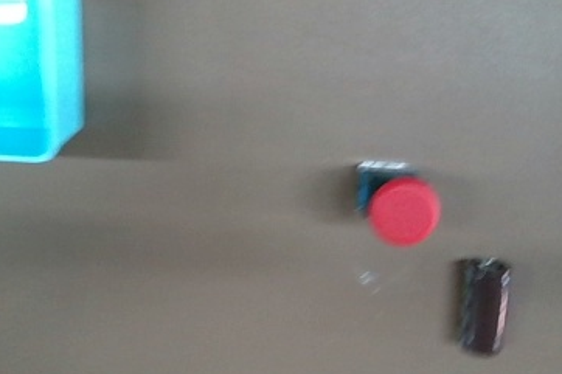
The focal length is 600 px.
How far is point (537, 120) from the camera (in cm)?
39.5
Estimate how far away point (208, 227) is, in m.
0.411
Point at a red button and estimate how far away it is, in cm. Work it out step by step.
Pixel: (404, 207)
Edge pixels: (379, 236), (428, 187)
Apparent size = sqrt((428 - 379)^2 + (236 - 187)^2) = 69 px
Real size: about 3.8 cm
Depth = focal length * real size / apparent size = 600 * 3.8 / 69 = 33.0 cm
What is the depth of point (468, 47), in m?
0.386
